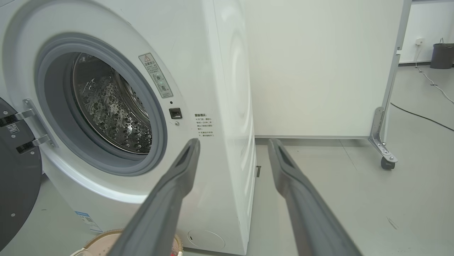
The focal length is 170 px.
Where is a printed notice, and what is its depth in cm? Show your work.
Location: (204, 122)
Opposite edges: (203, 113), (205, 136)
Apparent size = √((205 − 203)² + (136 − 113)²) = 23 px
Actual size ≈ 3.8 cm
Depth = focal length × actual size / apparent size = 170 × 3.8 / 23 = 28.1 cm
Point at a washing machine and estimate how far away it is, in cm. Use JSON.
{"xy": [125, 70], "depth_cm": 27.9}
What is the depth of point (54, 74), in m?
0.35
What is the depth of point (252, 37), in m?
0.69
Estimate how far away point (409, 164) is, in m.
0.66
